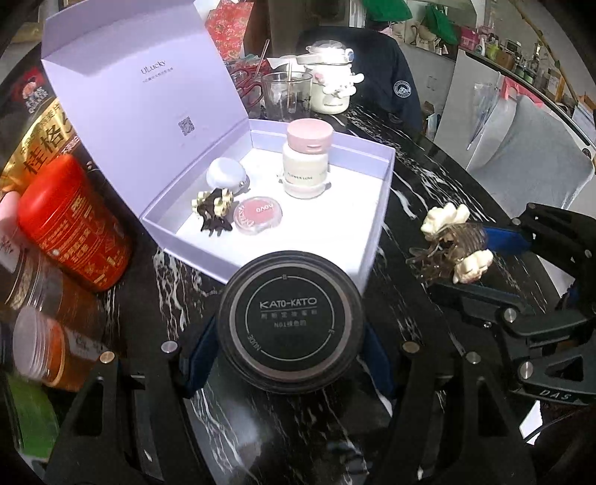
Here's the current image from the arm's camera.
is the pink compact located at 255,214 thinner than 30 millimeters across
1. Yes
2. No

2

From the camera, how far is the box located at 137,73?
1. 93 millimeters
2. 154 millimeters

2

